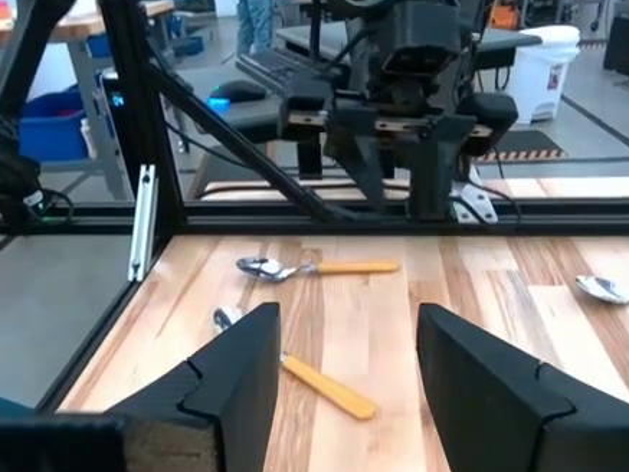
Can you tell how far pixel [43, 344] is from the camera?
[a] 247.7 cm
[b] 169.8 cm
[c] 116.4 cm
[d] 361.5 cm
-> [b] 169.8 cm
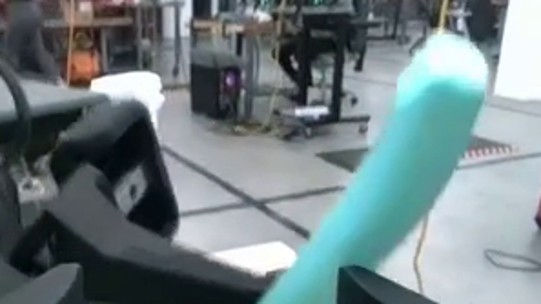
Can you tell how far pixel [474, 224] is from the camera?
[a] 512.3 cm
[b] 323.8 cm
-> [b] 323.8 cm
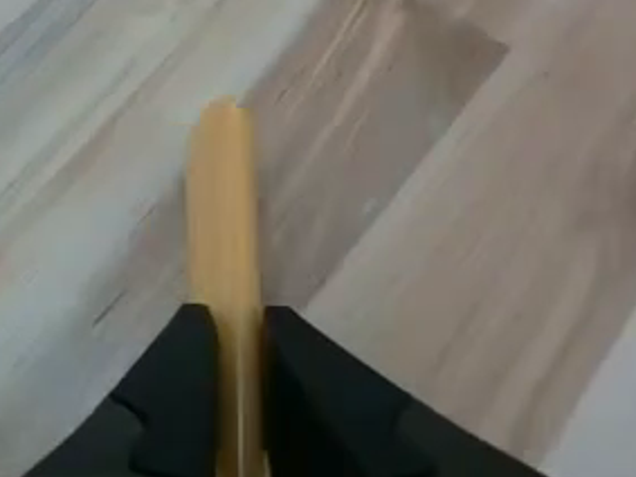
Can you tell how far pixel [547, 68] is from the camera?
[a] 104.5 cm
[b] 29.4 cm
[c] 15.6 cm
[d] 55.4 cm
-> [c] 15.6 cm
